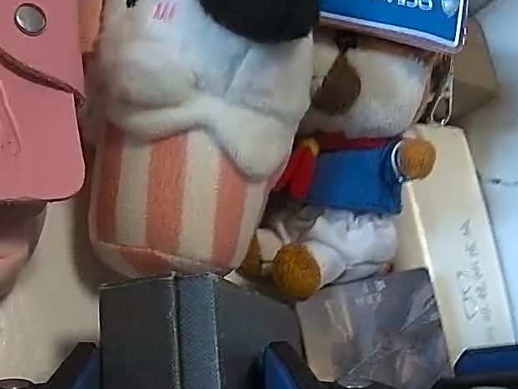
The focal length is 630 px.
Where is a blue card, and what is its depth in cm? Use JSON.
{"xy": [407, 2], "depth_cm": 19.7}
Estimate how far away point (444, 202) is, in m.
0.26
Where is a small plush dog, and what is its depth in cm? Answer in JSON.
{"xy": [328, 228], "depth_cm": 21.5}
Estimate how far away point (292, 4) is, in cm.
16.5
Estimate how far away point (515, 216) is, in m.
0.26
